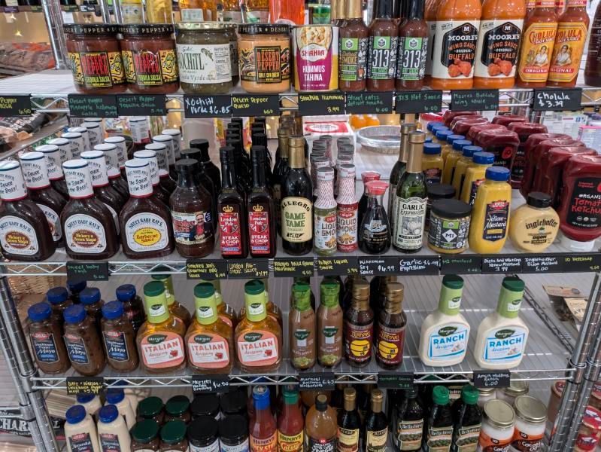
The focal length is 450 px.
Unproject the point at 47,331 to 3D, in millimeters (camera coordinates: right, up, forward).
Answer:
(-797, -332, 1417)

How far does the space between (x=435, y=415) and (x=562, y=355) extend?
500mm

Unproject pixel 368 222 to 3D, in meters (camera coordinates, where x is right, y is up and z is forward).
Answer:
(0.20, 0.01, 1.35)

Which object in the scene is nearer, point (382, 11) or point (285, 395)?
point (382, 11)

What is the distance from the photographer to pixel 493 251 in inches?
53.1

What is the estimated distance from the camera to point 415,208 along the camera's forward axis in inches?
51.1

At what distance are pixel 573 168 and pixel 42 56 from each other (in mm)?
2547

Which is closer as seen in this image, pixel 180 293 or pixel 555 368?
pixel 555 368

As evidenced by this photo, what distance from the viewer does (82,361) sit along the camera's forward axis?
144 centimetres

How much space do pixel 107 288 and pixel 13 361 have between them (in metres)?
0.50

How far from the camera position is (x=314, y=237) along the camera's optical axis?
4.42 ft

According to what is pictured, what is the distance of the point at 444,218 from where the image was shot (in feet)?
4.24

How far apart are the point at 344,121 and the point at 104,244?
157cm

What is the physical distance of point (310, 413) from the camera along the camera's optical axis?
5.26 ft

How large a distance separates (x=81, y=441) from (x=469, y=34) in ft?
5.61

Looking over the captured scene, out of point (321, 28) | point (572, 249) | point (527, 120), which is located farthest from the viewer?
point (527, 120)

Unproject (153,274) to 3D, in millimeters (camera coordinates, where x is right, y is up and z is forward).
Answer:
(-457, -151, 1404)

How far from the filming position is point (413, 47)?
1163mm

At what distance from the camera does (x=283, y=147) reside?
147 centimetres

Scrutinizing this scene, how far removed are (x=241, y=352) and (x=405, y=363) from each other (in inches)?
22.0

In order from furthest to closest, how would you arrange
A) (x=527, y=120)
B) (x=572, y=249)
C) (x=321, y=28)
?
(x=527, y=120) > (x=572, y=249) > (x=321, y=28)

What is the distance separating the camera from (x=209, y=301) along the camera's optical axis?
1.39m
